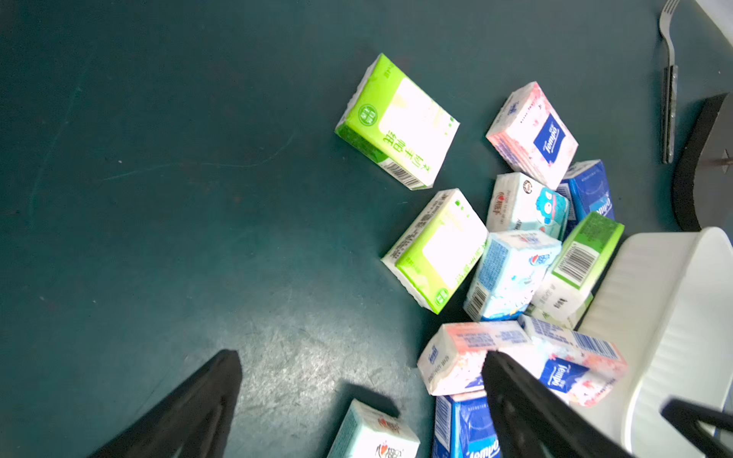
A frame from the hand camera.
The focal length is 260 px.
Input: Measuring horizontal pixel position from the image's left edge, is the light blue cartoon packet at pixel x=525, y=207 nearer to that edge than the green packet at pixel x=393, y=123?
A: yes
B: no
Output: B: no
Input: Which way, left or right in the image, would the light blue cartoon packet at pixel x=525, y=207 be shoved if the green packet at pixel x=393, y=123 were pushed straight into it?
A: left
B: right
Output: B: right
